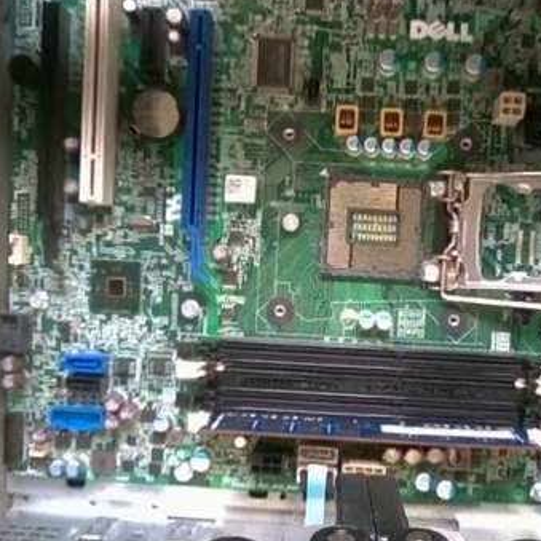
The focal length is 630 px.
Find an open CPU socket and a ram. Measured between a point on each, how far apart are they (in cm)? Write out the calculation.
Open CPU socket: pixel (371, 225), depth: about 26.8 cm
Ram: pixel (367, 428), depth: about 26.0 cm
Offset across the image: about 8.5 cm
Depth offset = 26.8 - 26.0 = 0.8 cm
Straight-line distance = sqrt(offset across the image^2 + depth offset^2) = sqrt(8.5^2 + 0.8^2) = 8.5 cm
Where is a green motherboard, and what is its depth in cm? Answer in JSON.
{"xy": [273, 273], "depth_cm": 27.1}
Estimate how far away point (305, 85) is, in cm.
26.3
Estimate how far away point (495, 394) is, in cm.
26.9
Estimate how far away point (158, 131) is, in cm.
26.3
